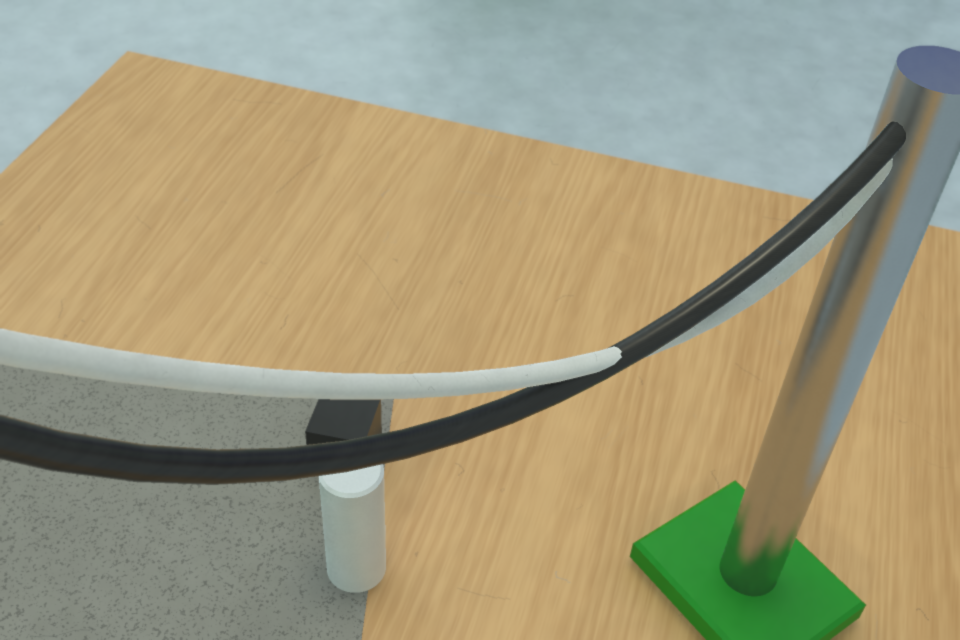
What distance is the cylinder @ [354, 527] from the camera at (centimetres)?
~46.5cm

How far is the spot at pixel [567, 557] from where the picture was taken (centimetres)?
~52.2cm

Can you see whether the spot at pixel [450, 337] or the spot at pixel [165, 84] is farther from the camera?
the spot at pixel [165, 84]

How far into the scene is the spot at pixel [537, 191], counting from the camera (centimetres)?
~71.7cm

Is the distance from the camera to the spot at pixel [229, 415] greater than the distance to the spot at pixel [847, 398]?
yes

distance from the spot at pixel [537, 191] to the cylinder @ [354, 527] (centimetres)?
~31.6cm

